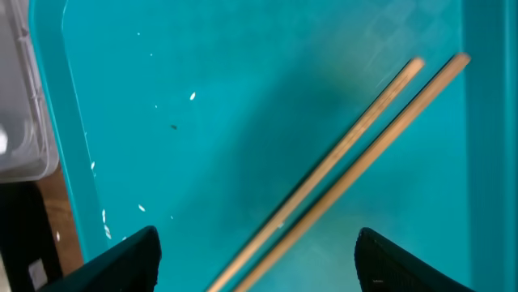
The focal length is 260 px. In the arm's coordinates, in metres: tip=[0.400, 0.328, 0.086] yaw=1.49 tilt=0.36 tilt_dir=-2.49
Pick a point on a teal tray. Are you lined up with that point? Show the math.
Teal tray: pixel (186, 162)
Where the gripper would land: (288, 175)
Offset right in the image ≈ -0.078 m
Offset up in the image ≈ 0.004 m
Image right, in the arm's axes = (cos(yaw), sin(yaw)) = (cos(1.49), sin(1.49)) = (0.081, 0.997)
Image up, in the arm's axes = (-sin(yaw), cos(yaw)) = (-0.997, 0.081)
Move = offset right × image right + offset up × image up = -0.078 × (0.081, 0.997) + 0.004 × (-0.997, 0.081) = (-0.010, -0.077) m
Goal = tip + move = (0.400, 0.328) + (-0.010, -0.077) = (0.390, 0.251) m
Distance to move = √((-0.010)² + (-0.077)²) = 0.078 m
Lined up (within 0.02 m)? 0.078 ≥ 0.02, so no
